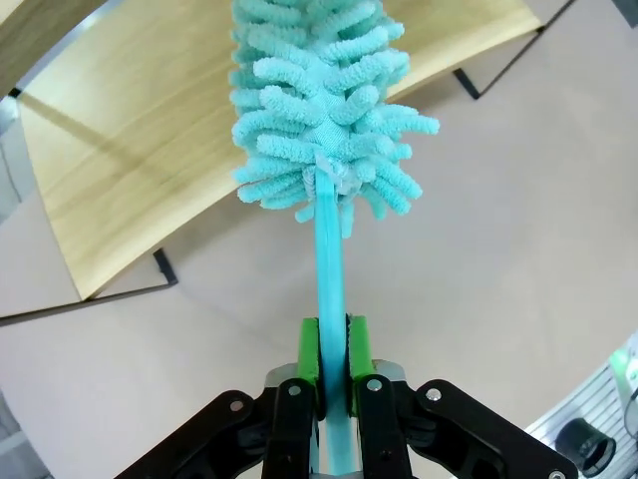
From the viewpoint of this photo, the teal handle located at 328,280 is 132 millimeters away.
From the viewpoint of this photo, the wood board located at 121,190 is 213 millimeters away.
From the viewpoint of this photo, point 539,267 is 367 millimeters away.
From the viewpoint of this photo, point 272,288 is 374 millimeters away.
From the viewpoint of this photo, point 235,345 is 374 millimeters away.
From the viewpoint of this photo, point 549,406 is 363 millimeters away.
